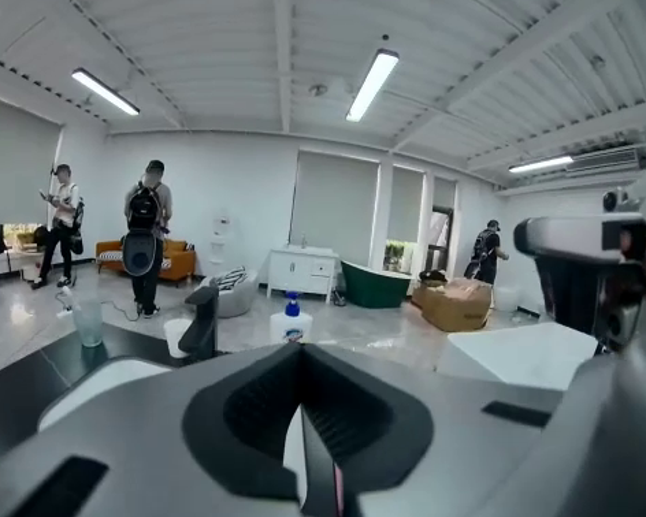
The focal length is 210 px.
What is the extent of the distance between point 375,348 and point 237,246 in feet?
8.608

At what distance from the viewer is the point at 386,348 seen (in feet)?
6.858

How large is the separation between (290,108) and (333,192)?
61.53 inches

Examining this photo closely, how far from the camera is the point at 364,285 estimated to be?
3030mm

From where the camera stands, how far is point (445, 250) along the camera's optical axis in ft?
13.818

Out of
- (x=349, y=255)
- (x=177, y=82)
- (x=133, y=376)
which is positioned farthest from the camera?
(x=349, y=255)

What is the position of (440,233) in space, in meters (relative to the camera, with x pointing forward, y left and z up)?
(4.107, -2.486, 0.508)

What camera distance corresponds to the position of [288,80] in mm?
1759

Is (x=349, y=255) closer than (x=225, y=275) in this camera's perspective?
No

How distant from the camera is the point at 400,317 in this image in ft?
9.651

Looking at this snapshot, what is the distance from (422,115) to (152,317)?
418.9cm

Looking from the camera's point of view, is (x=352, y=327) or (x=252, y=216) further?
(x=252, y=216)

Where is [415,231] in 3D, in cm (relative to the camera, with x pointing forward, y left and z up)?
(392.1, -182.8, 50.9)

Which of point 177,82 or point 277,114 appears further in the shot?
point 277,114

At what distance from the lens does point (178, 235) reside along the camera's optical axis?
3.082 metres

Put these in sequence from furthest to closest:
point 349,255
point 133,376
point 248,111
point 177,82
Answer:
point 349,255, point 248,111, point 177,82, point 133,376

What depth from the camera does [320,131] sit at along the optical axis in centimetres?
310.0

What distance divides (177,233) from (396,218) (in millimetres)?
4025

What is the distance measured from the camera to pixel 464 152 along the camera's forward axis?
319.9 cm

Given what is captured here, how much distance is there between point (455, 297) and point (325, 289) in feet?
5.991

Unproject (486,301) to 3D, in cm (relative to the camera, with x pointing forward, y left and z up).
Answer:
(250.9, -228.1, -62.0)

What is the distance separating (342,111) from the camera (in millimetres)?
2586

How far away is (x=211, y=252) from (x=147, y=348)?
2.958 m
